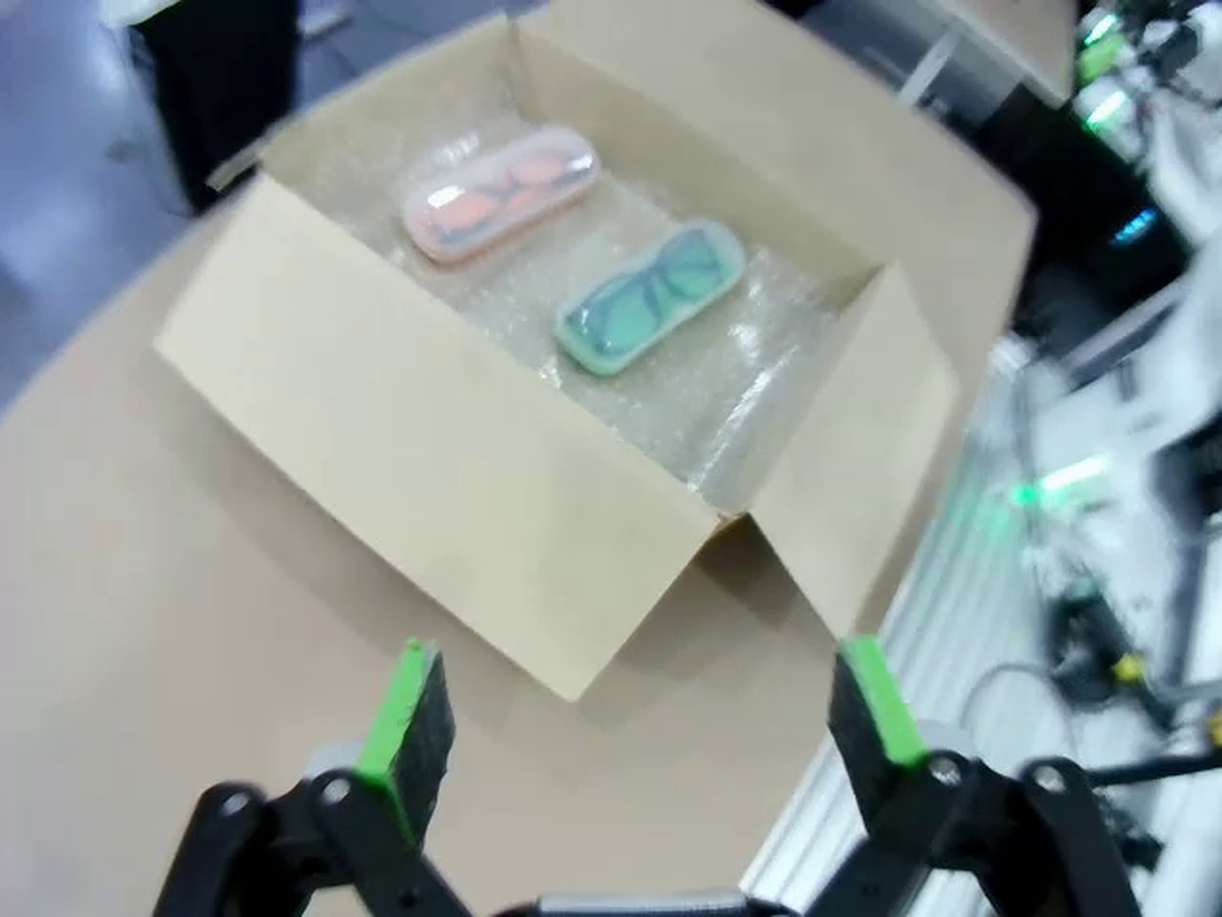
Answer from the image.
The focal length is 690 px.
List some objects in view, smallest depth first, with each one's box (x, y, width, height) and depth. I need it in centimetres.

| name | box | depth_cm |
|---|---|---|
| cardboard box | [157, 0, 874, 699] | 35.5 |
| clear bubble wrap | [273, 80, 563, 432] | 48.5 |

